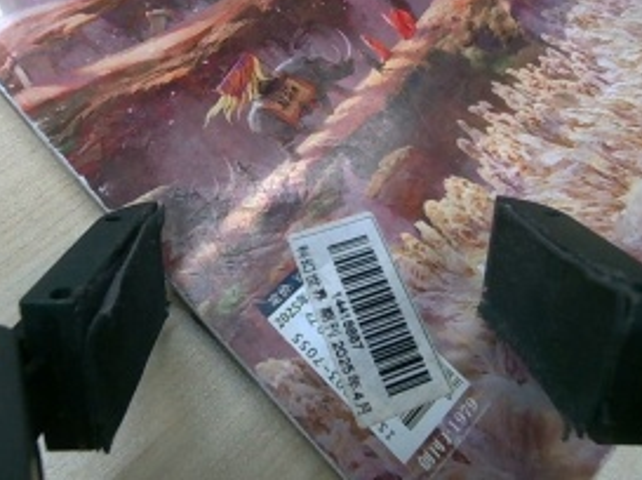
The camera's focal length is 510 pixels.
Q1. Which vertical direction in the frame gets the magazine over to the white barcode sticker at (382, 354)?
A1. down

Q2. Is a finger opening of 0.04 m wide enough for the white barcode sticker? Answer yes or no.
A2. yes

